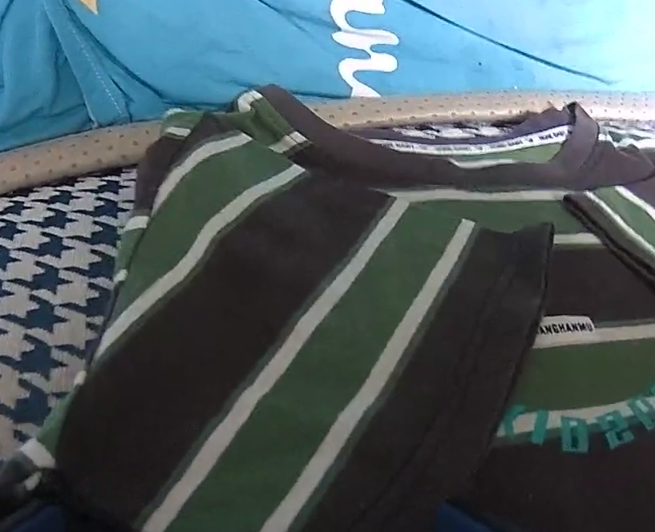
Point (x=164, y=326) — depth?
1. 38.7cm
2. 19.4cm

2

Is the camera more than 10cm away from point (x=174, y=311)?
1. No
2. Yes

2

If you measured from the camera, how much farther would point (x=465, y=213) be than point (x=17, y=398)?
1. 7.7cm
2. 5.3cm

1

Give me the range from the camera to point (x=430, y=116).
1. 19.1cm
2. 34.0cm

2

